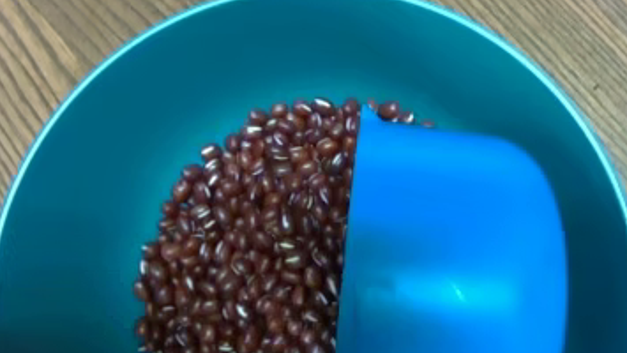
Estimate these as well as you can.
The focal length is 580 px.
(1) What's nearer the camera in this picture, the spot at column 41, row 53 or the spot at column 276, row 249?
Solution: It looks like the spot at column 276, row 249 is nearer.
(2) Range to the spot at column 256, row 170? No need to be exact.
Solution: Its depth is about 203 millimeters.
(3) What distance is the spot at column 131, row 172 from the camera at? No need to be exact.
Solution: The camera is 193 millimeters from the spot at column 131, row 172.
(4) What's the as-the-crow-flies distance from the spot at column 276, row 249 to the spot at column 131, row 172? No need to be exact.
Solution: roughly 54 millimeters
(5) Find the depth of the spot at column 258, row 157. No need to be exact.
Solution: The camera is 203 millimeters from the spot at column 258, row 157.
